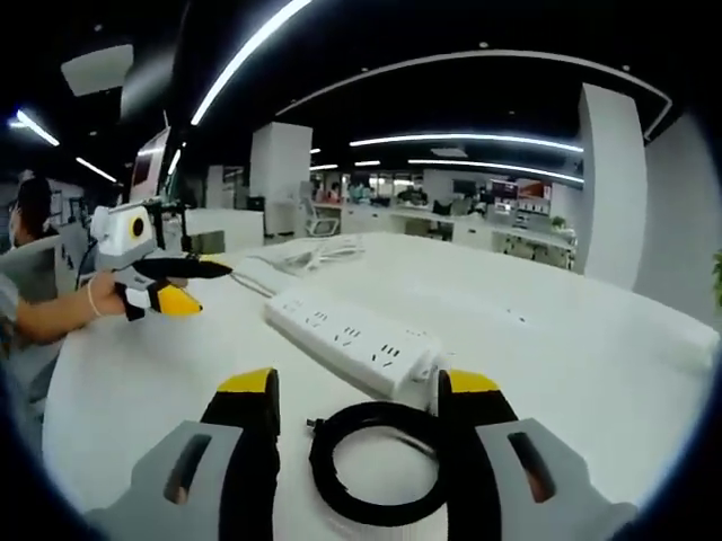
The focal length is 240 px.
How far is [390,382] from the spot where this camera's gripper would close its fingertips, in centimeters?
6.3

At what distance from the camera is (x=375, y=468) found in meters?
0.115

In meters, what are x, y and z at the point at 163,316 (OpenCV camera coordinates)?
(-0.295, 0.070, 0.265)

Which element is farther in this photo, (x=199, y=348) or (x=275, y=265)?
(x=275, y=265)

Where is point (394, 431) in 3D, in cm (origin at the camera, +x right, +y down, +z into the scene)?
(2.6, 11.8, 14.4)

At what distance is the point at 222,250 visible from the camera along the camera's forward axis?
185.0 cm

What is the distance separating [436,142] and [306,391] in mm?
5265

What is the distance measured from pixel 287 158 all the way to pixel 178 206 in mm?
3292

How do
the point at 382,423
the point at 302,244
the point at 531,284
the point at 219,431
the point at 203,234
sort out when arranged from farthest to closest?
1. the point at 203,234
2. the point at 302,244
3. the point at 531,284
4. the point at 382,423
5. the point at 219,431

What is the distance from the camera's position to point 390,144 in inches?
184.20

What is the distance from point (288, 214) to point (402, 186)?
2529 millimetres

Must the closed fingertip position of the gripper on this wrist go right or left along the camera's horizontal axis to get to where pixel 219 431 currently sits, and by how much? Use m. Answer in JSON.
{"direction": "left", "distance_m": 0.052}

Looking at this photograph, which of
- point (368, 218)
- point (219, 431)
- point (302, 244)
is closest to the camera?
point (219, 431)

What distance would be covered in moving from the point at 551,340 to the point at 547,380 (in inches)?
3.77

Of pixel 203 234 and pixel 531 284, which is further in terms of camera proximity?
pixel 203 234

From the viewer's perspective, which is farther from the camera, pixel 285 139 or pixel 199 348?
pixel 285 139

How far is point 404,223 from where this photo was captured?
110.46 inches

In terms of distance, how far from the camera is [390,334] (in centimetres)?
22.4

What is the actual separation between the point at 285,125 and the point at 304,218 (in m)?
2.142

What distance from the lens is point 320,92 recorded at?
2.949 metres

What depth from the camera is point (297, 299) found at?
0.294 metres

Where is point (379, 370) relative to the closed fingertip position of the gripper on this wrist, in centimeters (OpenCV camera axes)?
(0.6, 2.9, 6.0)

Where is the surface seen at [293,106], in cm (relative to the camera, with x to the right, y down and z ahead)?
(-115.7, -291.5, 342.3)

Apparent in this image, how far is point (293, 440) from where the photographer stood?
0.133 meters

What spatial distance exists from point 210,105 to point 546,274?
15.416 ft

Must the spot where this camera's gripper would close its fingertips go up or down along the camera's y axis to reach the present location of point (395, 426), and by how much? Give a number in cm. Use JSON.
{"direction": "down", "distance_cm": 5.6}

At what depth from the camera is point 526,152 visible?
3.420 m
